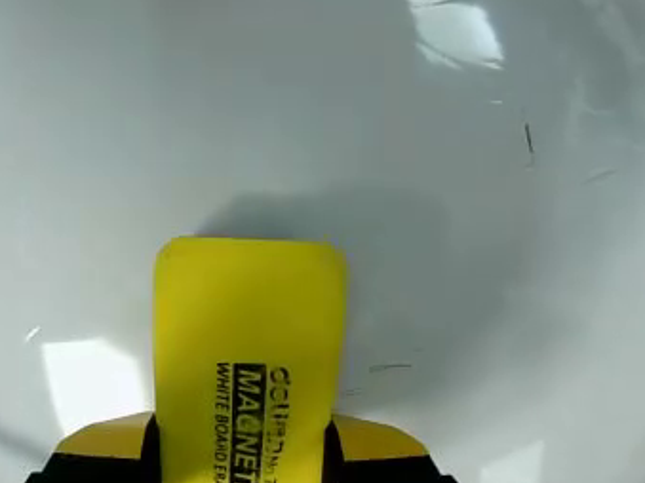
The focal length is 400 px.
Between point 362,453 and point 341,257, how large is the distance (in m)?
0.05

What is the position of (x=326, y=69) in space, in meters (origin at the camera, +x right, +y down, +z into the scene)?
(0.003, -0.061, 0.135)

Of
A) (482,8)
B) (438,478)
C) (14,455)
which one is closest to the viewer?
(438,478)

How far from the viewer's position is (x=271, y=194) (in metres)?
0.13

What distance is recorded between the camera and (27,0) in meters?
0.12

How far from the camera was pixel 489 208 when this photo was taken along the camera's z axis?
0.14m

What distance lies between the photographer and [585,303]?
0.15m

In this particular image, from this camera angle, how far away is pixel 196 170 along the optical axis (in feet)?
0.42

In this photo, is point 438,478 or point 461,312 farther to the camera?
point 461,312

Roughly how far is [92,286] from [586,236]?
0.660 ft

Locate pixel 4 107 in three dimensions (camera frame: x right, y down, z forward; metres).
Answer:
(-0.122, -0.055, 0.115)

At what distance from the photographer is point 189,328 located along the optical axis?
0.306 ft

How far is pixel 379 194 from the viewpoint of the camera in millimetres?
136

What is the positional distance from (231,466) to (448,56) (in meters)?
0.16

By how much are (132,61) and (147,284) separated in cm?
8.2

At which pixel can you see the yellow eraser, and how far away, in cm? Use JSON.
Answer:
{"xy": [248, 398], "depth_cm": 9.4}

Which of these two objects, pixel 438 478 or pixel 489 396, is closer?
pixel 438 478

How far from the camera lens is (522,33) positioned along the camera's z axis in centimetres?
15.1
